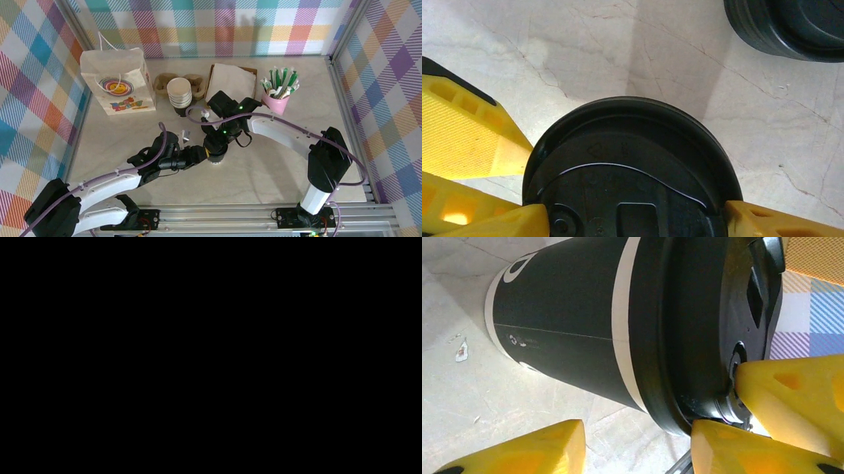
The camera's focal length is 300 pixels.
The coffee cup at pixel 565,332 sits 0.041 m from the gripper's fingertips.
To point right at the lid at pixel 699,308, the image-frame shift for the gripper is up.
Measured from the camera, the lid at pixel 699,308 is 0.075 m away.
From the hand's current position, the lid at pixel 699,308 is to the right.
